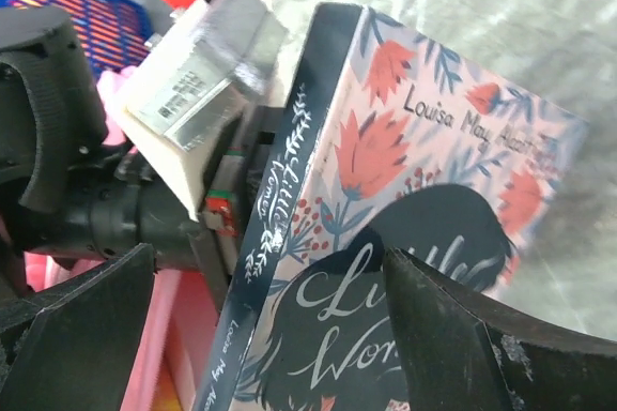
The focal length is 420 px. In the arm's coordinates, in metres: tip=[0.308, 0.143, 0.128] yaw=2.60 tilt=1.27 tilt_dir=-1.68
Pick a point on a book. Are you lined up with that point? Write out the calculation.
Book: pixel (411, 150)
Where the gripper would land if lowered straight down: (455, 264)
Offset right in the picture ≈ 0.048 m, ignoring height (the point only appears left of the landing spot because of the viewpoint)
Offset up in the picture ≈ 0.030 m
Picture right, in the arm's axes = (cos(yaw), sin(yaw)) = (cos(2.60), sin(2.60)) = (-0.857, 0.516)
Picture up, in the arm's axes = (-sin(yaw), cos(yaw)) = (-0.516, -0.857)
Move = offset right × picture right + offset up × picture up = 0.048 × (-0.857, 0.516) + 0.030 × (-0.516, -0.857) = (-0.057, -0.001) m
New position = tip + move = (0.308, 0.143) + (-0.057, -0.001) = (0.251, 0.142) m
Distance to move = √((-0.057)² + (-0.001)²) = 0.057 m
Lined up (within 0.02 m)? 0.057 ≥ 0.02, so no
